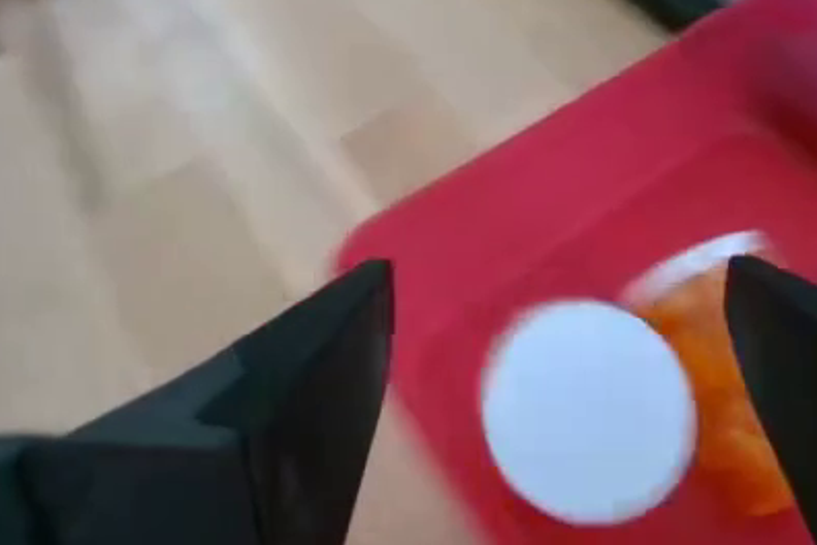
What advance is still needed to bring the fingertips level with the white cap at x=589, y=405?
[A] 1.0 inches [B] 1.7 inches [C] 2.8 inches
A
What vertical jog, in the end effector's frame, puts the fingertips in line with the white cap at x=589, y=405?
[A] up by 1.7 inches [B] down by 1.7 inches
B
